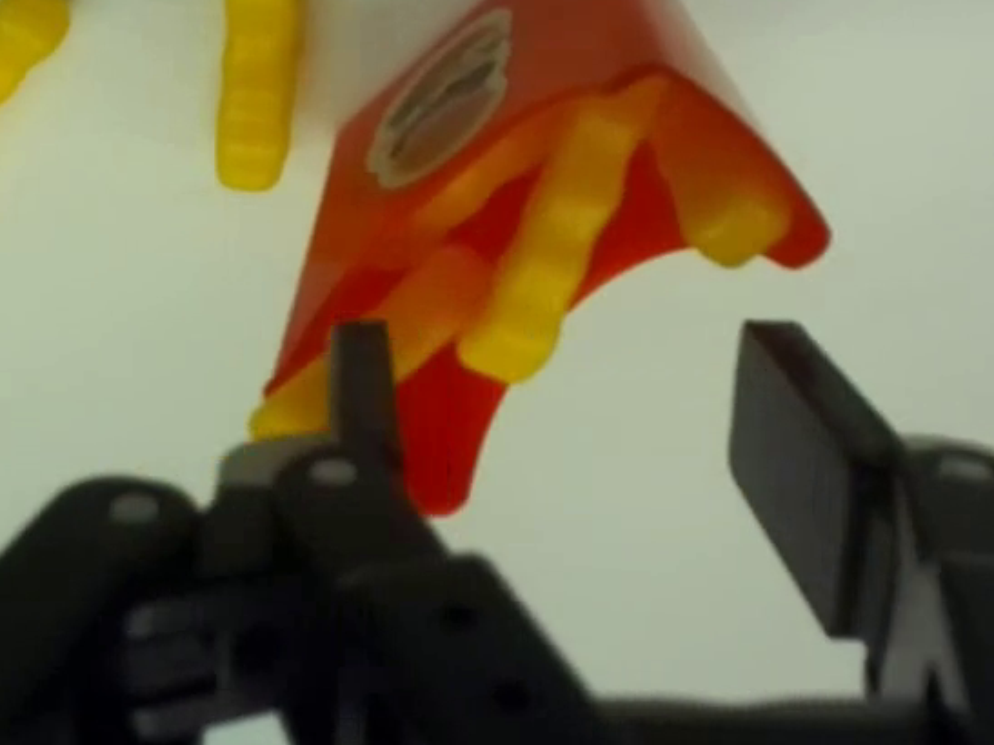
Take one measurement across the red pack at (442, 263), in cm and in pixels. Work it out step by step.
Real size: about 7.3 cm
Edges: (264, 387), (716, 73)
Size in pixels = sqrt((716 - 264)^2 + (387 - 73)^2) = 550 px
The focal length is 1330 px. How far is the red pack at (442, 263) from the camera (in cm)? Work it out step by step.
Distance = focal length * real size / size in pixels = 1330 * 7.3 / 550 = 17.7 cm
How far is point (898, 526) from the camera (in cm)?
12.3
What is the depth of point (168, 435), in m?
0.293
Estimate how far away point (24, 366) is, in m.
0.281
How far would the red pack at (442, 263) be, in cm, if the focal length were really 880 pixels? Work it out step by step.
Distance = focal length * real size / size in pixels = 880 * 7.3 / 550 = 11.7 cm
